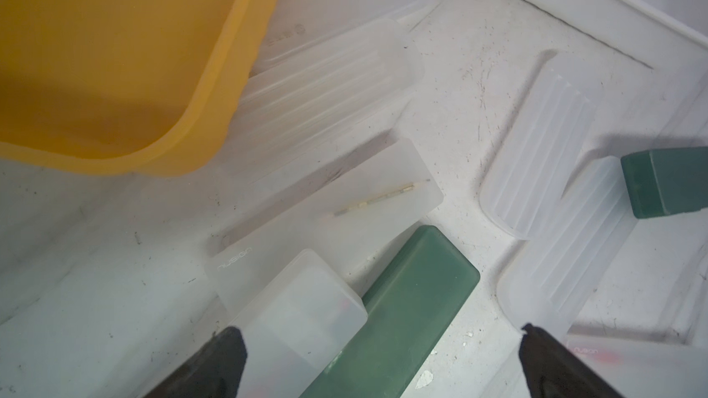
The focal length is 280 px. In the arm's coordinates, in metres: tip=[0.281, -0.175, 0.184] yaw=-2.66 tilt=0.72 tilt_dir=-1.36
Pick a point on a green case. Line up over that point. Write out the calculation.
Green case: at (678, 180)
Where the gripper would land: (351, 293)
Offset right in the picture ≈ 0.353 m
Offset up in the picture ≈ 0.097 m
Picture right, in the arm's axes = (cos(yaw), sin(yaw)) = (cos(-2.66), sin(-2.66)) = (-0.886, -0.463)
Picture up, in the arm's axes = (-sin(yaw), cos(yaw)) = (0.463, -0.886)
Move = offset right * picture right + offset up * picture up = 0.353 * (-0.886, -0.463) + 0.097 * (0.463, -0.886) = (-0.268, -0.249) m
New position = tip + move = (0.281, -0.175) + (-0.268, -0.249) = (0.013, -0.424) m
Length of the move = sqrt((-0.268)^2 + (-0.249)^2) = 0.366 m
Already lined up (within 0.02 m)? 0.366 >= 0.02, so no
